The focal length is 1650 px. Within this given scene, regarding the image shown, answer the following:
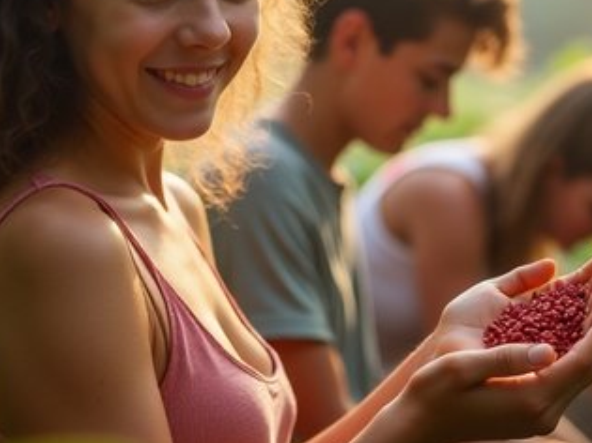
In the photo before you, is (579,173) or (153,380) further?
(579,173)

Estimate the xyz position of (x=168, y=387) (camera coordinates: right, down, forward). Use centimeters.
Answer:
(-14, 18, 183)

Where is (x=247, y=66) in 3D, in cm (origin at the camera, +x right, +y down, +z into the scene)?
(-7, -23, 246)

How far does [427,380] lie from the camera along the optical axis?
170cm

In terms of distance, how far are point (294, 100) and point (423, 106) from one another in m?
0.30

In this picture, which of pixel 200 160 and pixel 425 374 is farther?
pixel 200 160

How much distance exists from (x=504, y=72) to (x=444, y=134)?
16.0 feet

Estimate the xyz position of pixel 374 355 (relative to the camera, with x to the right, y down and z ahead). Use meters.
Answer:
(0.17, 0.28, 3.47)

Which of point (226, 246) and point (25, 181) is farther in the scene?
point (226, 246)

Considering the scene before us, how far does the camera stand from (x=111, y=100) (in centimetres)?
194

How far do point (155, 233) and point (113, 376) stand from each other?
32 centimetres

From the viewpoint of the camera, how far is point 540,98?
450 centimetres

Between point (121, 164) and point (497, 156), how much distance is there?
7.98 feet

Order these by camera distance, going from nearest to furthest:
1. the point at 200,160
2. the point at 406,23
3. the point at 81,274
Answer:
1. the point at 81,274
2. the point at 200,160
3. the point at 406,23

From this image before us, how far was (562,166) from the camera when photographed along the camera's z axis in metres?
4.30

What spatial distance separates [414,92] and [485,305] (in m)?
1.46

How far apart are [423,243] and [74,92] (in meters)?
2.14

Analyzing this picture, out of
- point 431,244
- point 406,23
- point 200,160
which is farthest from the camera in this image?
point 431,244

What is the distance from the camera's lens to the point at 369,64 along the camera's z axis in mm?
3340

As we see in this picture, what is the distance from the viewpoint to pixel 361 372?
10.9 feet

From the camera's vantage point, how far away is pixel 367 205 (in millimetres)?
4405

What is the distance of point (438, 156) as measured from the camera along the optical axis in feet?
13.8

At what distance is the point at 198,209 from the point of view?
7.64 ft
